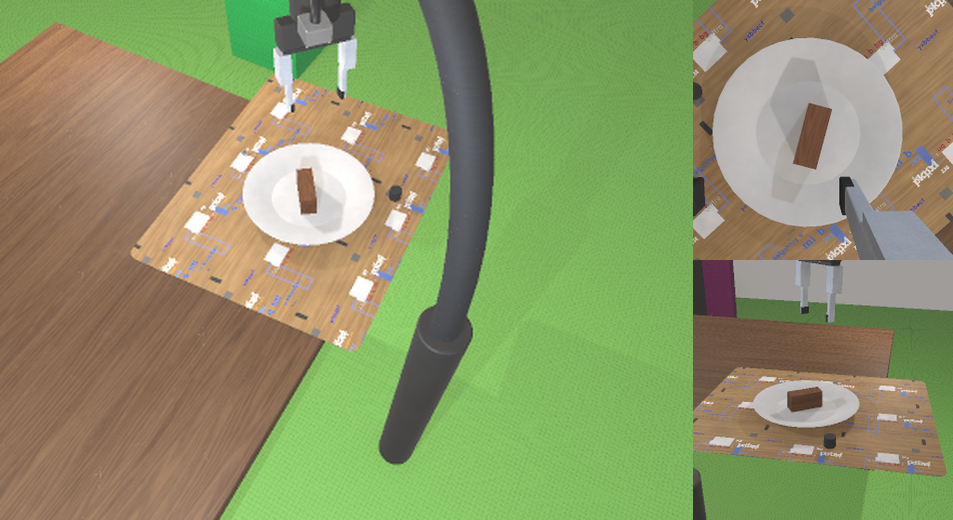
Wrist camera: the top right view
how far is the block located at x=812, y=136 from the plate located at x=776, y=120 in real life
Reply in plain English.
A straight line from the plate located at x=776, y=120 to the block located at x=812, y=136 would be 6.4cm long.
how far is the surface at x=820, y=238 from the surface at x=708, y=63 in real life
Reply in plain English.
A straight line from the surface at x=708, y=63 to the surface at x=820, y=238 would be 28.1cm long.
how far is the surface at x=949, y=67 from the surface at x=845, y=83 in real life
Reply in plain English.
A straight line from the surface at x=845, y=83 to the surface at x=949, y=67 would be 14.2cm long.
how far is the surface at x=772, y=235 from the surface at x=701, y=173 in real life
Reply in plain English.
A straight line from the surface at x=701, y=173 to the surface at x=772, y=235 would be 12.9cm long.
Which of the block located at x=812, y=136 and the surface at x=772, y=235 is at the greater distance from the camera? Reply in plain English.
From the camera's viewpoint, the farther of the block located at x=812, y=136 and the surface at x=772, y=235 is the surface at x=772, y=235.
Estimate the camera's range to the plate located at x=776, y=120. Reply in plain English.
From the lens, the plate located at x=776, y=120 is about 36.7cm away.
